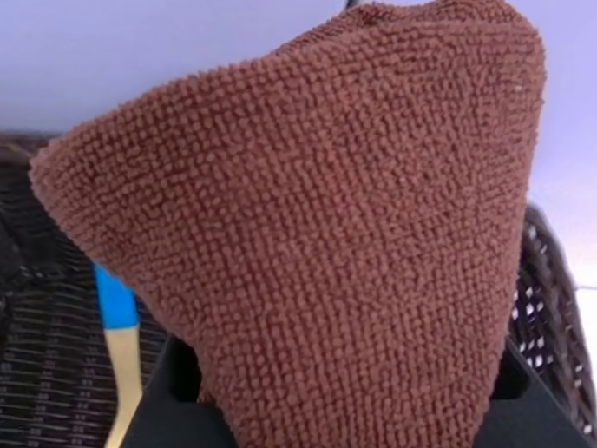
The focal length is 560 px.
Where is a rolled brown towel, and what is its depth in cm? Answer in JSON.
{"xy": [328, 237], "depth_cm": 6.7}
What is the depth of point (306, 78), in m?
0.065
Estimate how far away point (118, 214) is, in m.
0.072
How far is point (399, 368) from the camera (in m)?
0.070
